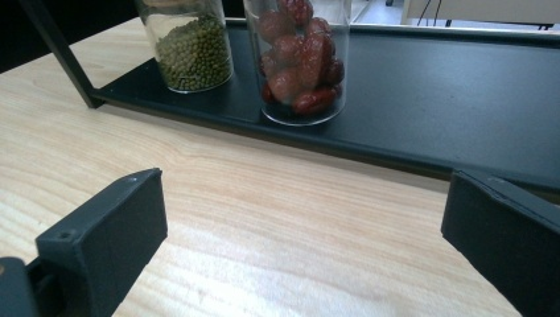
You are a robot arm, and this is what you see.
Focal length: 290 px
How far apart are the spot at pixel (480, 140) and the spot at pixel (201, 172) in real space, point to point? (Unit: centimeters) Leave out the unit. 17.0
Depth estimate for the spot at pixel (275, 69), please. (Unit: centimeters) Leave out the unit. 18.0
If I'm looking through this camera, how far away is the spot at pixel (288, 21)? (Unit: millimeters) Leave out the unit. 158
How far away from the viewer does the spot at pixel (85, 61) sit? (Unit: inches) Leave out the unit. 14.1
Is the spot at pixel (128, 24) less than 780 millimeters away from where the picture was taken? Yes.
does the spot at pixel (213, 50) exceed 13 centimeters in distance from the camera Yes.
